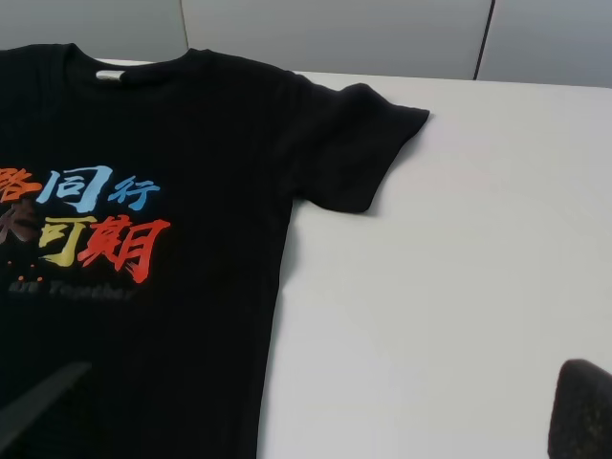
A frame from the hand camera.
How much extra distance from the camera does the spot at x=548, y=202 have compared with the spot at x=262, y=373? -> 112 mm
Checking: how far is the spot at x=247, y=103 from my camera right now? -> 613 mm
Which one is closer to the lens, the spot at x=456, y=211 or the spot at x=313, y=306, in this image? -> The spot at x=313, y=306
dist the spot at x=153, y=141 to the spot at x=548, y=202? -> 379 mm
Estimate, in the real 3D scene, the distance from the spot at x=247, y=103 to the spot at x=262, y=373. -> 315 mm
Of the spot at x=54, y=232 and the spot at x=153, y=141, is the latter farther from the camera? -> Yes
